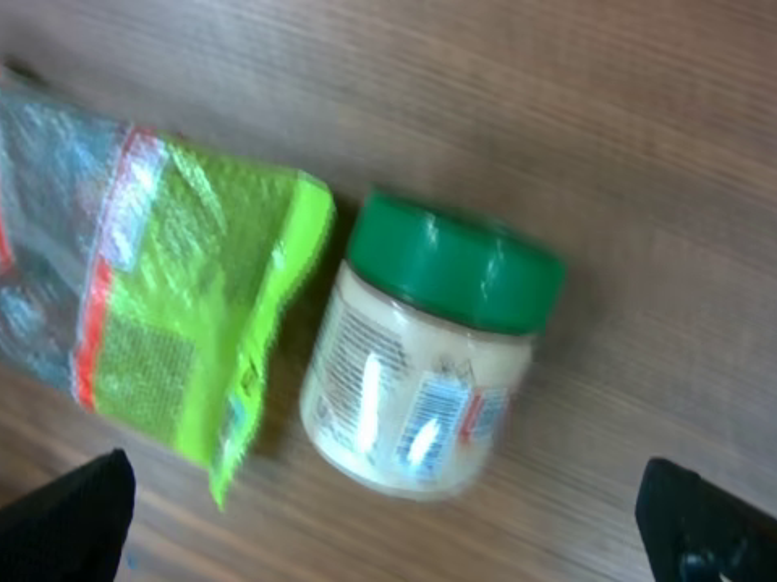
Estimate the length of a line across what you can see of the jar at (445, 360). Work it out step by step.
Actual size ≈ 6.0 cm
Edges: (327, 311), (514, 389)
Size in pixels = √((514 − 327)² + (389 − 311)²) = 203 px
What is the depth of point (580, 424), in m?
0.209
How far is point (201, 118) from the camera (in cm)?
21.7
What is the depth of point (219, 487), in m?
0.222
